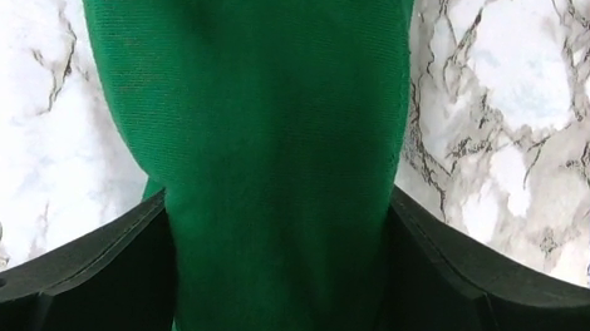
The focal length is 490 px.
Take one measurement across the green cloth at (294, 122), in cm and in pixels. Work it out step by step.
Real size ≈ 7.0 cm
Edge pixels: (110, 107), (403, 132)
Size in pixels = √((403 − 110)² + (132 − 107)²) = 294 px
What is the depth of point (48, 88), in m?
0.158
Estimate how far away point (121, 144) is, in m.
0.163
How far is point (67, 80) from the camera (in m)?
0.159
